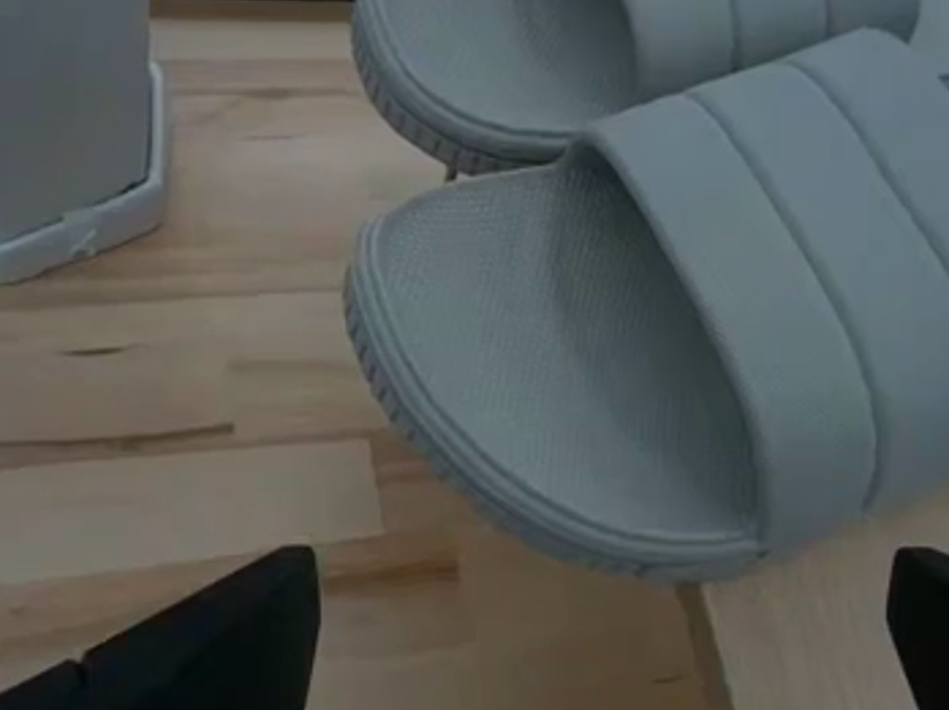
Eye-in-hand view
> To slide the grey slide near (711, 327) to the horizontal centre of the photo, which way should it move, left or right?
left
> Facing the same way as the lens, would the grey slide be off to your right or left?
right
